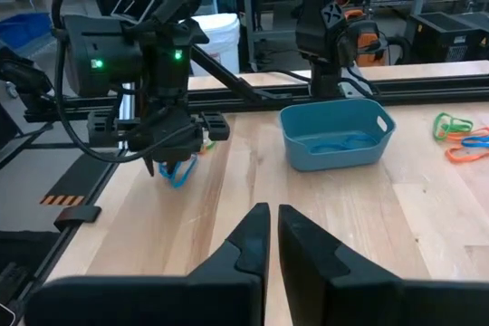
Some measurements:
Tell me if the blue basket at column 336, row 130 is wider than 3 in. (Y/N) Y
